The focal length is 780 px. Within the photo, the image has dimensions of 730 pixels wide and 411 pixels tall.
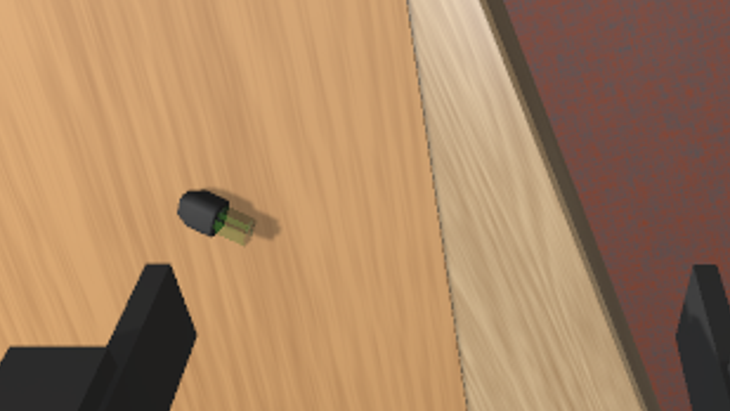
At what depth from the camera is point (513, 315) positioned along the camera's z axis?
13.52 inches

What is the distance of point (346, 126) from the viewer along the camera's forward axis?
13.08 inches

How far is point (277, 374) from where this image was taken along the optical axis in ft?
1.330

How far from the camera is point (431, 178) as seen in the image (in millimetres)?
328

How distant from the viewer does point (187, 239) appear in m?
0.388

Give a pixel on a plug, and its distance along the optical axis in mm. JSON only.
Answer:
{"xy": [213, 216], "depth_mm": 359}
